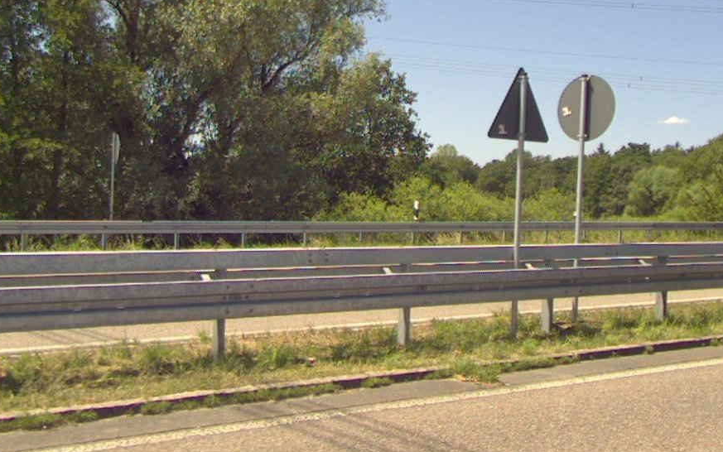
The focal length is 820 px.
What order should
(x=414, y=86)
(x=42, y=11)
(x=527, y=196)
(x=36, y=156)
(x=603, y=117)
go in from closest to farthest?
(x=603, y=117)
(x=42, y=11)
(x=36, y=156)
(x=527, y=196)
(x=414, y=86)

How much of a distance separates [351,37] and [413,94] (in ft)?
69.2

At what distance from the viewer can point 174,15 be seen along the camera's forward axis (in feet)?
91.9

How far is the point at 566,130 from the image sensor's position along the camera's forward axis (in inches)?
387

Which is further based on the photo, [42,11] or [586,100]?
[42,11]

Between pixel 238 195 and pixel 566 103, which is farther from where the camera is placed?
pixel 238 195

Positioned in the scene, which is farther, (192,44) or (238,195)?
(238,195)

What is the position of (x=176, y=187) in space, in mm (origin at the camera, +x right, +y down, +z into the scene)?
(-7104, -1430, 30715)

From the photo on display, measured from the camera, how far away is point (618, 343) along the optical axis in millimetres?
8464

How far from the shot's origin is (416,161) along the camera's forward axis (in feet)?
178

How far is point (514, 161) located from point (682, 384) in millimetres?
2779

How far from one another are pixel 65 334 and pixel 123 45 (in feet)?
84.5

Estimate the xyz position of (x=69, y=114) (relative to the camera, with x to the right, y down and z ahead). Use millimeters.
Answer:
(-10268, -3755, 27817)

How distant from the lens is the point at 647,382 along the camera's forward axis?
684 cm

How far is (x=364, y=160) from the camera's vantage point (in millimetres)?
57964

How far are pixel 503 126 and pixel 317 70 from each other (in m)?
25.4

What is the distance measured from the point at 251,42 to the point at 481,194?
1843cm

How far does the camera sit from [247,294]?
675 cm

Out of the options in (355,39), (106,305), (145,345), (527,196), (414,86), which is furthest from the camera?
(414,86)

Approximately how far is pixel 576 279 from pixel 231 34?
2140cm

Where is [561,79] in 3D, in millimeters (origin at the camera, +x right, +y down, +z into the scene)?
(2374, -1685, 9982)

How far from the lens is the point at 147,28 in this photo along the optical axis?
32.3 meters

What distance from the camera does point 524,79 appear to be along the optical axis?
880cm
